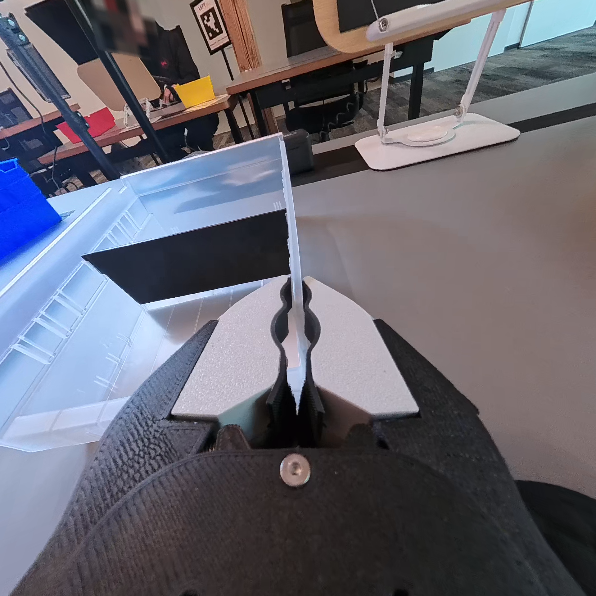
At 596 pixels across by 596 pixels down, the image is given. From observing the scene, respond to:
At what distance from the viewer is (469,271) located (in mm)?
229

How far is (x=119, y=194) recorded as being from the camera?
0.977ft

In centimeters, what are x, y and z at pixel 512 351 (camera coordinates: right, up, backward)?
(15.0, -3.7, -17.4)

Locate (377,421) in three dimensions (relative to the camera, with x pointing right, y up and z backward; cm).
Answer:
(2.0, -3.1, -6.2)

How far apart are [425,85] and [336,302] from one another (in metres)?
4.526

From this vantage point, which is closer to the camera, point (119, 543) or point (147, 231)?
point (119, 543)

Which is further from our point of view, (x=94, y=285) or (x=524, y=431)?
(x=94, y=285)

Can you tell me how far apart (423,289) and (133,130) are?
1816 mm

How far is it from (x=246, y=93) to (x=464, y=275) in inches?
71.44

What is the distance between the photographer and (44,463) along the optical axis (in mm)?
193

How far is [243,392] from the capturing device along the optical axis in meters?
0.069

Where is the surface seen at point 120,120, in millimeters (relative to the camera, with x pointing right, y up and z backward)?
(-1256, 1260, -1773)

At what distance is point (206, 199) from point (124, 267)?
0.487ft

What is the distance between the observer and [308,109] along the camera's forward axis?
1.712 m

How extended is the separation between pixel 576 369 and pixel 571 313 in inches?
1.86

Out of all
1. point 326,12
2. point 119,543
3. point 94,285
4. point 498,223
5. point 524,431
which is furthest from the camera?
point 326,12

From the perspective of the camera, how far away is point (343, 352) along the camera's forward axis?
0.265ft

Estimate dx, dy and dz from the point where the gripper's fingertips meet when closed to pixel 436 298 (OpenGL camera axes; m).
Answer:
(0.121, -0.010, -0.074)

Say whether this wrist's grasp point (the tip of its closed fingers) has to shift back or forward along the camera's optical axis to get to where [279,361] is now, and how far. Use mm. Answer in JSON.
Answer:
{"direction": "back", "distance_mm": 66}

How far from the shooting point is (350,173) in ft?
1.383

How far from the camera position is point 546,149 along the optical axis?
339 millimetres

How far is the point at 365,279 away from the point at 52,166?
2147 mm

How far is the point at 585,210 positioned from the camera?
0.812ft

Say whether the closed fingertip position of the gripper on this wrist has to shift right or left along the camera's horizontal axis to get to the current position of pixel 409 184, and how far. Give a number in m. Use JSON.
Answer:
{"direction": "right", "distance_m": 0.159}

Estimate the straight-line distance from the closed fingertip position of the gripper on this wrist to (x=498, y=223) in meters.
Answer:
0.252

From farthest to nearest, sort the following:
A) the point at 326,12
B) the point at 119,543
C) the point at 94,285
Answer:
1. the point at 326,12
2. the point at 94,285
3. the point at 119,543

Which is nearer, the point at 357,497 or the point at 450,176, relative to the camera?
the point at 357,497
